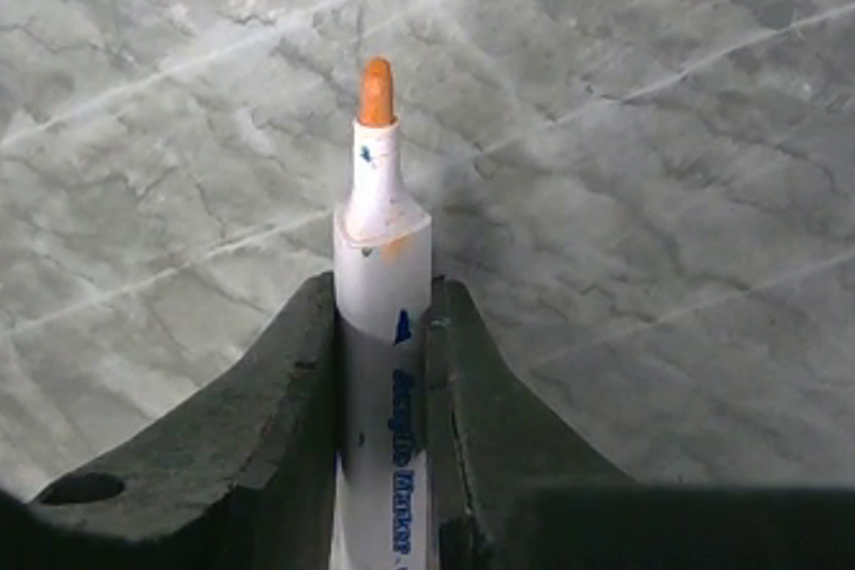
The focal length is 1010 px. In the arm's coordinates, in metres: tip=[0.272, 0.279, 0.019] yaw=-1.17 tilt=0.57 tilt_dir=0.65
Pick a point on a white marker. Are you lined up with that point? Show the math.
White marker: at (381, 229)
Going straight down, the gripper lands at: (383, 304)
Error right in the picture ≈ 0.004 m
Error up in the picture ≈ 0.019 m
Picture right, in the arm's axes = (cos(yaw), sin(yaw)) = (cos(-1.17), sin(-1.17)) = (0.390, -0.921)
Picture up, in the arm's axes = (-sin(yaw), cos(yaw)) = (0.921, 0.390)
Move = error right × picture right + error up × picture up = 0.004 × (0.390, -0.921) + 0.019 × (0.921, 0.390) = (0.019, 0.004) m
Goal = tip + move = (0.272, 0.279) + (0.019, 0.004) = (0.291, 0.283) m
Distance to move = √(0.019² + 0.004²) = 0.019 m
Lined up (within 0.02 m)? 0.019 < 0.02, so yes
